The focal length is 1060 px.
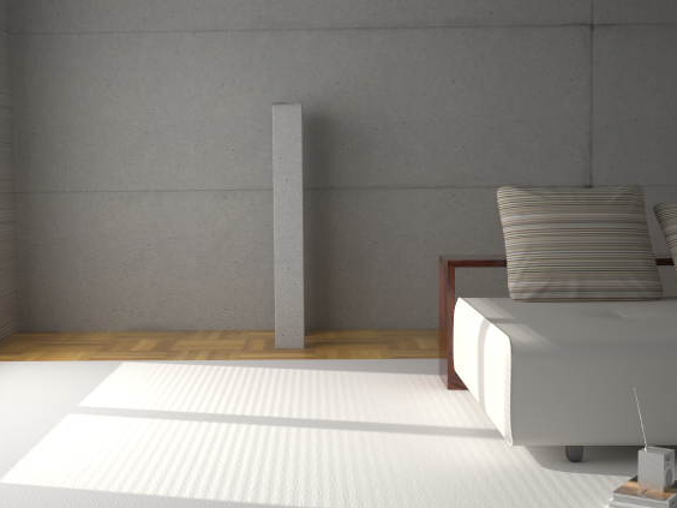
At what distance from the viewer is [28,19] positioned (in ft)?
26.4

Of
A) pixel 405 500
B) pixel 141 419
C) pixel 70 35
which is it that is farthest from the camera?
pixel 70 35

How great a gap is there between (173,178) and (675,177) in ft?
12.6

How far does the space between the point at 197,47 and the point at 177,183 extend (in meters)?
1.05

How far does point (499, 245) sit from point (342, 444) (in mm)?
3889

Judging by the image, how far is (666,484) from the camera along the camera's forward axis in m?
3.67

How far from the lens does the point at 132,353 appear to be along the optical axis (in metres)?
7.14

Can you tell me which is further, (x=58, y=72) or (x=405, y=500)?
(x=58, y=72)

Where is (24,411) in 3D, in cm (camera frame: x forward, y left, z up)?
(534, 160, -80)

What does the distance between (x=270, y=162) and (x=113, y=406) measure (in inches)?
124

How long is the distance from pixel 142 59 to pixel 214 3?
2.30ft

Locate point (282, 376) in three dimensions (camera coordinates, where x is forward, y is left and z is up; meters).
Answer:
(6.29, 0.33, -0.73)

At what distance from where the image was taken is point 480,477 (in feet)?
13.7

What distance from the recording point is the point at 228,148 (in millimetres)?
8149

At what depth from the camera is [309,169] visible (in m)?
8.17

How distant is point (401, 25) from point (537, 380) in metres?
4.45

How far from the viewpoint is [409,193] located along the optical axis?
26.9 feet

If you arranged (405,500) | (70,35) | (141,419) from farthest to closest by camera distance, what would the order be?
(70,35)
(141,419)
(405,500)

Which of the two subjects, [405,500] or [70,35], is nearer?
[405,500]

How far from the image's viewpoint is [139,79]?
26.6 feet

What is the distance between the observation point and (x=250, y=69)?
26.6 feet

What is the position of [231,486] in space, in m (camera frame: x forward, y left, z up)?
(4.03, 0.41, -0.89)
